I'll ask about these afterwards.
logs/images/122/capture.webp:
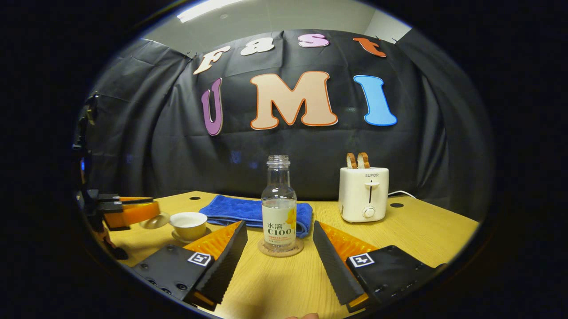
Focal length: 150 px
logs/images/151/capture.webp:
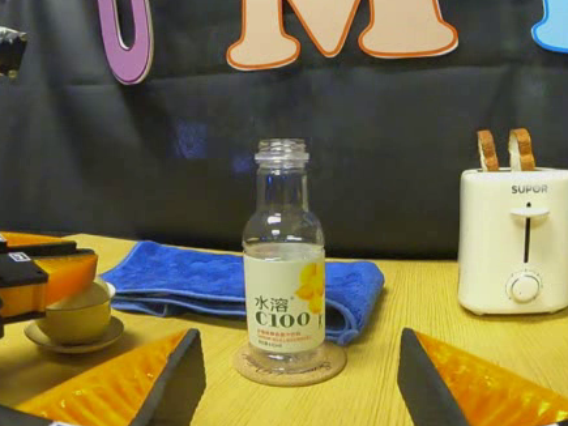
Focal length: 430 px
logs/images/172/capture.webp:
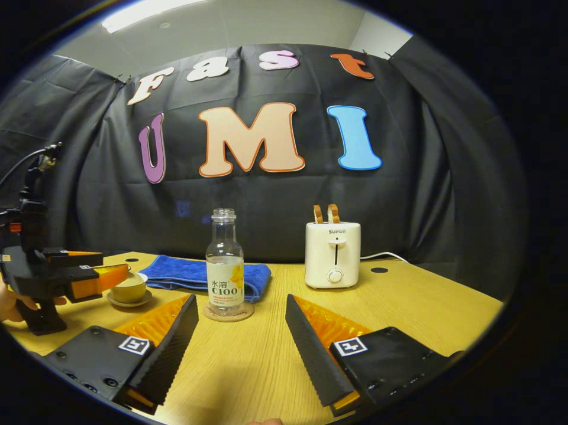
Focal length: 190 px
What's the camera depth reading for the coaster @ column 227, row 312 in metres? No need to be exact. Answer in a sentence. Seen from the camera, the coaster @ column 227, row 312 lies at a depth of 0.27 m.
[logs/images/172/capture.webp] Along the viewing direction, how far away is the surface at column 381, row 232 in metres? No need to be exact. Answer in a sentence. The depth of the surface at column 381, row 232 is 0.61 m.
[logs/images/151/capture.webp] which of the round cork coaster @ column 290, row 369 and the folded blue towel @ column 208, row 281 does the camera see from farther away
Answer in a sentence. Between the round cork coaster @ column 290, row 369 and the folded blue towel @ column 208, row 281, the more distant from the lens is the folded blue towel.
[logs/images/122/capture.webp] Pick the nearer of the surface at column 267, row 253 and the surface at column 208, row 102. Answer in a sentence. For the surface at column 267, row 253 versus the surface at column 208, row 102, closer to the camera is the surface at column 267, row 253.
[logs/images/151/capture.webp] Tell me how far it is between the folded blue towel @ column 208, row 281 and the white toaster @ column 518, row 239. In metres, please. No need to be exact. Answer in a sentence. The direct distance between the folded blue towel @ column 208, row 281 and the white toaster @ column 518, row 239 works out to 0.34 m.
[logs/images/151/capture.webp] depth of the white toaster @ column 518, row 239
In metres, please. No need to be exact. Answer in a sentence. The distance from the camera to the white toaster @ column 518, row 239 is 0.36 m.
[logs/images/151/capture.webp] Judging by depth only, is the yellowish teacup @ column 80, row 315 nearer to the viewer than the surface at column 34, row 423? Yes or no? no
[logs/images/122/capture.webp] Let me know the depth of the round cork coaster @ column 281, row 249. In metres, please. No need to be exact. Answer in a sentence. The range from the camera to the round cork coaster @ column 281, row 249 is 0.22 m.
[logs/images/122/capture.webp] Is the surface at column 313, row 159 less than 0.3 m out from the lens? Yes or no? no
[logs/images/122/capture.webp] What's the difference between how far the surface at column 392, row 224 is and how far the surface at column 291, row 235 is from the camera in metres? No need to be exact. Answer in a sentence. The difference in camera distance, the surface at column 392, row 224 minus the surface at column 291, row 235, is 0.04 m.
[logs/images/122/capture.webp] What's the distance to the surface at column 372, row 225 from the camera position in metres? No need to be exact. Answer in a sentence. The distance between the lens and the surface at column 372, row 225 is 0.30 m.
